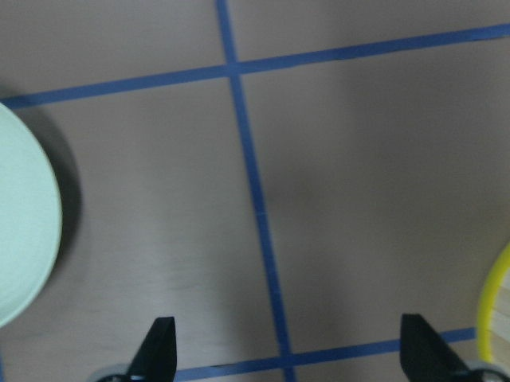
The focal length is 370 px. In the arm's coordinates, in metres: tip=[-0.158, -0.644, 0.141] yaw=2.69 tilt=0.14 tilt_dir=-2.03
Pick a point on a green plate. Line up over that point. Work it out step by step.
Green plate: pixel (30, 207)
Where the gripper would land: (274, 267)
Offset right in the picture: about -0.195 m
Offset up in the picture: about 0.053 m
Picture right, in the arm's axes = (cos(yaw), sin(yaw)) = (cos(2.69), sin(2.69)) = (-0.900, 0.436)
Picture up, in the arm's axes = (-sin(yaw), cos(yaw)) = (-0.436, -0.900)
Move = offset right * picture right + offset up * picture up = -0.195 * (-0.900, 0.436) + 0.053 * (-0.436, -0.900) = (0.152, -0.133) m
Goal = tip + move = (-0.158, -0.644) + (0.152, -0.133) = (-0.006, -0.777) m
Length of the move = sqrt(0.152^2 + (-0.133)^2) = 0.202 m
Lined up to begin with (within 0.02 m)? 0.202 >= 0.02, so no
